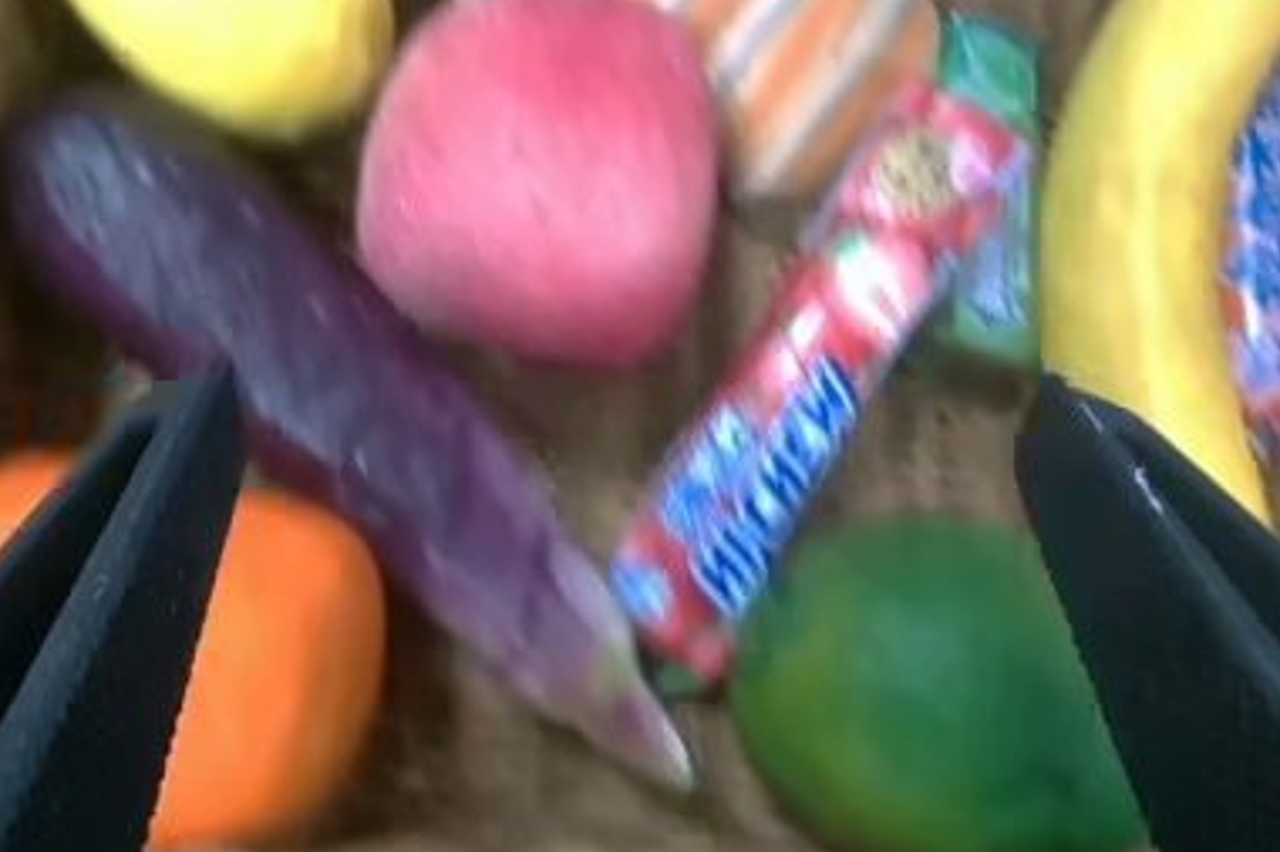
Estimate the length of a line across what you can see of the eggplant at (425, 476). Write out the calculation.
True span ~ 15.4 cm
Opposite edges: (28, 115), (646, 677)
Apparent span = sqrt((646 - 28)**2 + (677 - 115)**2) = 835 px
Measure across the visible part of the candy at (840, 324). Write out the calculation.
True span ~ 12.6 cm
Opposite edges: (647, 646), (971, 106)
Apparent span = sqrt((971 - 647)**2 + (646 - 106)**2) = 630 px
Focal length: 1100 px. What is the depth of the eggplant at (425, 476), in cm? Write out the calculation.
Depth = focal length * true span / apparent span = 1100 * 15.4 / 835 = 20.3 cm
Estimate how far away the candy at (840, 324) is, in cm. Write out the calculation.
Depth = focal length * true span / apparent span = 1100 * 12.6 / 630 = 22.0 cm
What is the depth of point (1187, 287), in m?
0.229
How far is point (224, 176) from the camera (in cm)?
20.3
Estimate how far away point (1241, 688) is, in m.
0.088
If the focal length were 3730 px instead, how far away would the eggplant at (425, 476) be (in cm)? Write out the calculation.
Depth = focal length * true span / apparent span = 3730 * 15.4 / 835 = 68.8 cm
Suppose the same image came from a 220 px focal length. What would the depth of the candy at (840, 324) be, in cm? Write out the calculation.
Depth = focal length * true span / apparent span = 220 * 12.6 / 630 = 4.4 cm
